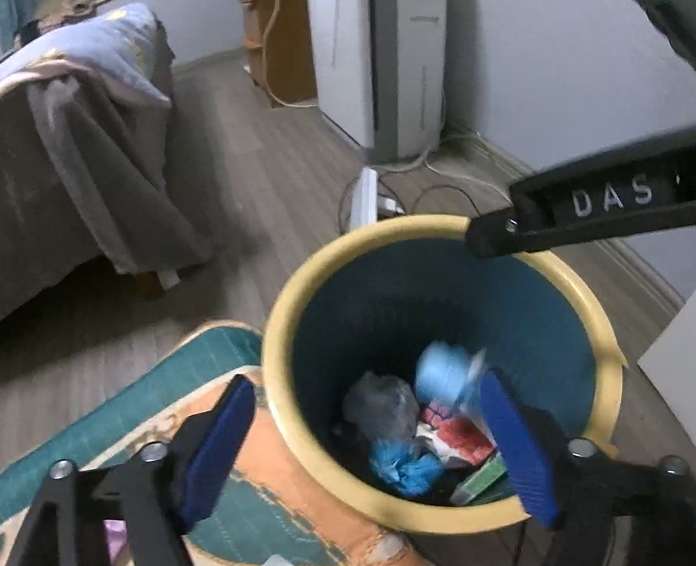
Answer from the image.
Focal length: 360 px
### is the grey bag at column 380, row 404 more distant from the lens than the patterned rug at column 274, row 507
Yes

### Does the spot at column 313, row 137 appear deeper in the image than the spot at column 93, row 225?
Yes

### Nearer to camera: the spot at column 264, row 475, or the spot at column 339, row 315?
The spot at column 264, row 475

### depth check: the spot at column 217, row 100 vs the spot at column 216, row 218, which is farther
The spot at column 217, row 100

### Camera distance of the spot at column 163, row 35? Round it.
Around 1.30 meters

